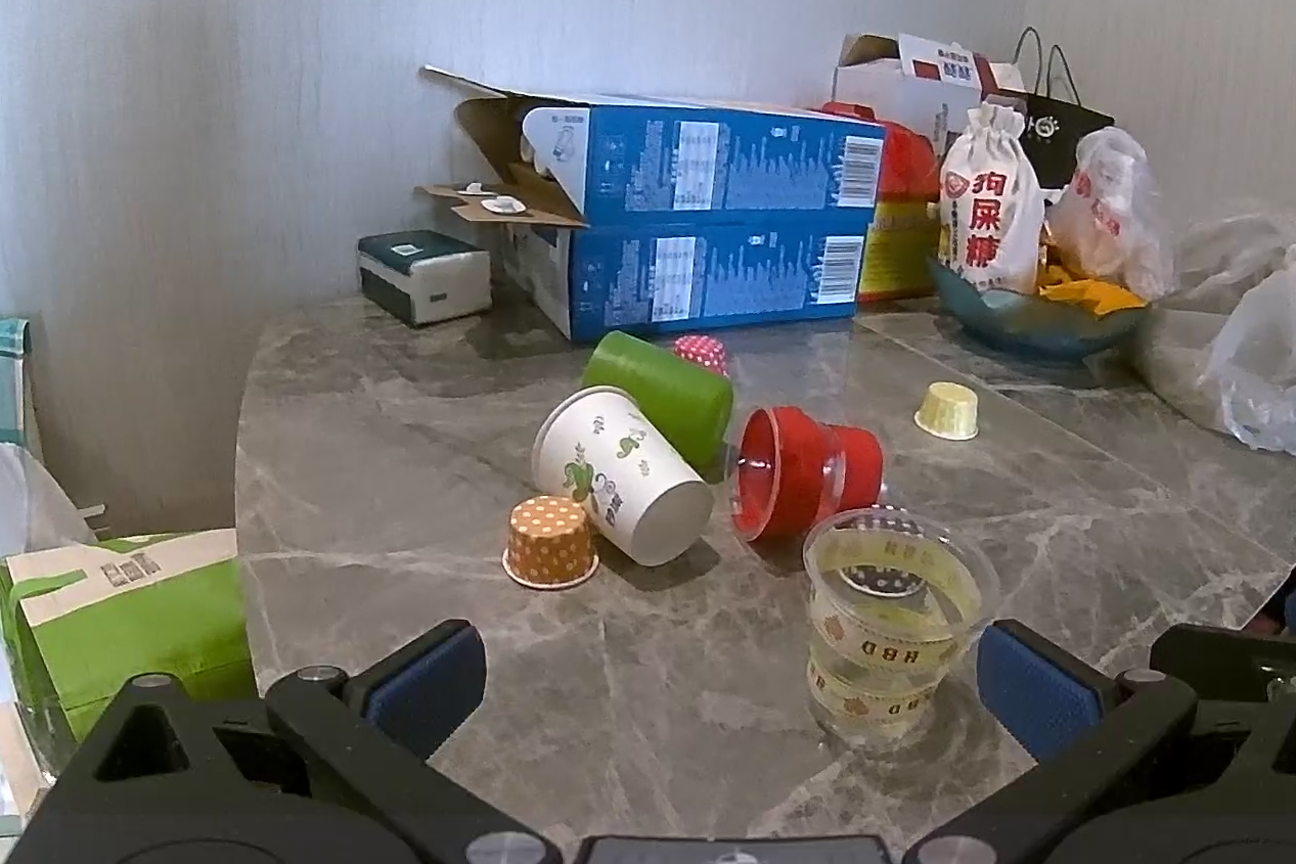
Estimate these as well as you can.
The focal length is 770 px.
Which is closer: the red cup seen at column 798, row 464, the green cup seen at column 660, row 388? It looks like the red cup is nearer.
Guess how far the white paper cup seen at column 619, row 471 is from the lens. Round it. Depth: 0.37 m.
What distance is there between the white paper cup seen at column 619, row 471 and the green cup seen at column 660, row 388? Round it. Straight line: 0.09 m.
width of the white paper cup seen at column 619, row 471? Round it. roughly 0.05 m
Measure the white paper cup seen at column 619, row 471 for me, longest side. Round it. Looks like 0.10 m.
